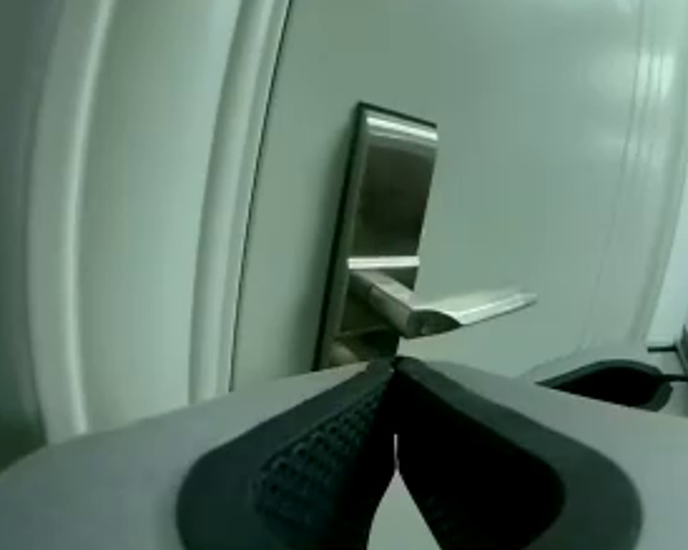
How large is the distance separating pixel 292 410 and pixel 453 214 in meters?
0.255

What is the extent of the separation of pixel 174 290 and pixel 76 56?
0.122 metres

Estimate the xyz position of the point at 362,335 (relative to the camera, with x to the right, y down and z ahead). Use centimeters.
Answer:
(1.3, 4.4, 28.1)

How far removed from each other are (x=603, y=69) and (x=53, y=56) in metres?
0.561

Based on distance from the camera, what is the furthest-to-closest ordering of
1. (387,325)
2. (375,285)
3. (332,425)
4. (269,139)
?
(387,325)
(375,285)
(269,139)
(332,425)

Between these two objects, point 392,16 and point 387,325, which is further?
point 387,325

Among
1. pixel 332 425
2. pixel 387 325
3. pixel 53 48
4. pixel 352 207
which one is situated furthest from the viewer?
pixel 387 325

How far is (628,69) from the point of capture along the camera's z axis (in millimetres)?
423

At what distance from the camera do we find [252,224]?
21.9cm

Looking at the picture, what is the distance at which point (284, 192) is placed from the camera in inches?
8.73

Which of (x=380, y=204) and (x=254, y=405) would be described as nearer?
(x=254, y=405)

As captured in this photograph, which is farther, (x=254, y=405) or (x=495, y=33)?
(x=495, y=33)

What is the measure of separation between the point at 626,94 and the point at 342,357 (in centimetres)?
55.6

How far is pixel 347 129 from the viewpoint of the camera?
0.744 ft

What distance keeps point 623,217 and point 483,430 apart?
0.656m

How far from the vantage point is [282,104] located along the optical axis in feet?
0.653

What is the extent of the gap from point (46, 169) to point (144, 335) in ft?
0.315

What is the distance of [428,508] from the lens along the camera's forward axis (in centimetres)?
9.9

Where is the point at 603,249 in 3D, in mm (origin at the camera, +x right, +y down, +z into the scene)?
(411, -22, 530)

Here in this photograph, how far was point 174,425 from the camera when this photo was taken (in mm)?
81

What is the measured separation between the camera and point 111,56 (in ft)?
0.419

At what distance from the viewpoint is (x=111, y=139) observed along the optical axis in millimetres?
143

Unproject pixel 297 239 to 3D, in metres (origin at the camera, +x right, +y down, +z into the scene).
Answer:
(-0.029, -0.021, 0.239)
